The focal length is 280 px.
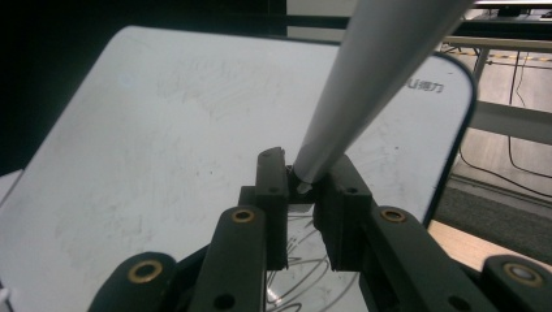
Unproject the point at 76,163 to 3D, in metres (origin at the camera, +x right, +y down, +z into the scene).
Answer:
(-0.201, 0.008, 0.284)

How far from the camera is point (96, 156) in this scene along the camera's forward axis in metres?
0.27

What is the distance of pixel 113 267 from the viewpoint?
205 mm

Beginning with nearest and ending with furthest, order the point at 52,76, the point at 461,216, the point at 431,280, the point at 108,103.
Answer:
1. the point at 431,280
2. the point at 108,103
3. the point at 52,76
4. the point at 461,216

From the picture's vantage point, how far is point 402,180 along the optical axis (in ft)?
0.46

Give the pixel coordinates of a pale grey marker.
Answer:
[378, 78]

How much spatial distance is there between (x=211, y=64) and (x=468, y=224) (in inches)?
55.80

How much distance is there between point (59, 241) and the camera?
24.7cm

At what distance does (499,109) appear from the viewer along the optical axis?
4.216ft

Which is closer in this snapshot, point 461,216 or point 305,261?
point 305,261

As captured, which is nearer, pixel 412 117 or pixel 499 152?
pixel 412 117

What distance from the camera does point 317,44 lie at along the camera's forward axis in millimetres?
200

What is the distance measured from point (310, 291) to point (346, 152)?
7.5 cm

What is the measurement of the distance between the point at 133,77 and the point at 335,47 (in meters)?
0.22

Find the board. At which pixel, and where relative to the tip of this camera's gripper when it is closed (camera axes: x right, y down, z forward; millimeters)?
(162,130), offset (-105, -28, 128)

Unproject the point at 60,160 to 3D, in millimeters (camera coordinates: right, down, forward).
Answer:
(-229, 5, 299)

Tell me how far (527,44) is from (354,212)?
90.0cm

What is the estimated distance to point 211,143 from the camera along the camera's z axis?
20.8 cm

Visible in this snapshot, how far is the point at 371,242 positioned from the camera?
68 millimetres
